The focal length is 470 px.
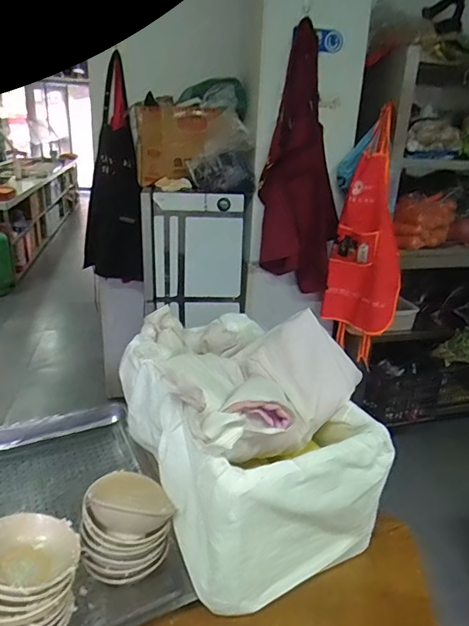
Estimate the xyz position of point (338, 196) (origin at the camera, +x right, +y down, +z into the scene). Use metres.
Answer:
(0.429, -0.479, 1.933)

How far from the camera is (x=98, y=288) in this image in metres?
2.46

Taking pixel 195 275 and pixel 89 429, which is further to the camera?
pixel 195 275

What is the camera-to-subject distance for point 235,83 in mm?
1872

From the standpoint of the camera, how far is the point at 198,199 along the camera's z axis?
1844 mm

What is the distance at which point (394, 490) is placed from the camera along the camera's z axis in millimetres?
2148

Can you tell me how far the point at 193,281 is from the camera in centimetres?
202.9

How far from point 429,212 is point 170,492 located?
1.71 meters

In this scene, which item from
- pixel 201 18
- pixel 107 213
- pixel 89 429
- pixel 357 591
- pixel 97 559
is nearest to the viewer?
pixel 97 559

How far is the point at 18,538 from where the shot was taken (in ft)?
2.34

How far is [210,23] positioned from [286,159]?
23.24 inches

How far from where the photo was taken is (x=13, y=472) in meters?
1.06

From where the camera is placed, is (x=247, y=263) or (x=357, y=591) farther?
(x=247, y=263)

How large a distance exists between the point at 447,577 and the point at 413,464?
61.9 cm

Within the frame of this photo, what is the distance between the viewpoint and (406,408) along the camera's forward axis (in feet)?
8.08

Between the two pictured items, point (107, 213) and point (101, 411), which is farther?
point (107, 213)

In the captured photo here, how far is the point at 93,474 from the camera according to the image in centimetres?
106.7

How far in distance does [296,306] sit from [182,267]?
0.54m

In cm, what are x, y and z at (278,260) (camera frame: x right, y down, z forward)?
(18.8, -22.8, 202.8)

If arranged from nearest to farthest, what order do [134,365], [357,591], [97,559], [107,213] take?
1. [97,559]
2. [357,591]
3. [134,365]
4. [107,213]

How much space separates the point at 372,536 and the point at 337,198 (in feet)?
4.47

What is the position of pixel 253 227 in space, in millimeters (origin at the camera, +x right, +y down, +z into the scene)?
(80, -358, 1957)

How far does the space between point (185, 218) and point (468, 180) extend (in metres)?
1.14
